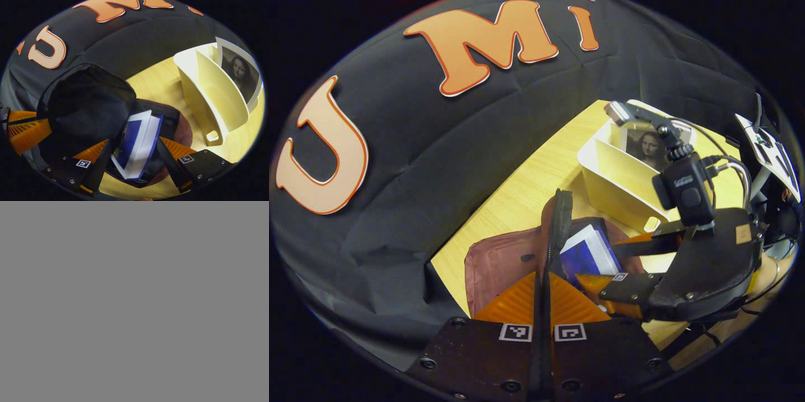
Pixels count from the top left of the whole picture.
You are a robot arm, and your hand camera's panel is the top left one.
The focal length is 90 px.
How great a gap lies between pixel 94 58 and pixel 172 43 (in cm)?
40.7

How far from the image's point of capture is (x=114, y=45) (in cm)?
31.6

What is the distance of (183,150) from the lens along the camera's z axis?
82mm

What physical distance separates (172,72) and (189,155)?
0.429 metres

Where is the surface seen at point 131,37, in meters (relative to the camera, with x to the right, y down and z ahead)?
(-0.010, -0.307, 0.292)

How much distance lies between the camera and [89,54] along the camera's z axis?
1.045ft

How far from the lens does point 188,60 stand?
0.180 m

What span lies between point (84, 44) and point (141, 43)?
252mm

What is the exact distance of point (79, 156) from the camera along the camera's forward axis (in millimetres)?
69

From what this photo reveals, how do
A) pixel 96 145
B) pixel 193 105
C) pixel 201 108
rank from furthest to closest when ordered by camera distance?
1. pixel 193 105
2. pixel 201 108
3. pixel 96 145

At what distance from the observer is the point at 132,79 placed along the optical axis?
0.529m

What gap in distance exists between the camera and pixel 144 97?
0.410 metres

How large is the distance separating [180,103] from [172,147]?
0.801 ft

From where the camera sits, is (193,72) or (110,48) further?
(110,48)

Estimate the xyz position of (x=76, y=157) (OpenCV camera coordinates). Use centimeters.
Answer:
(-6.6, 7.5, 6.5)

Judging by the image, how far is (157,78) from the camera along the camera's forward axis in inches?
16.86
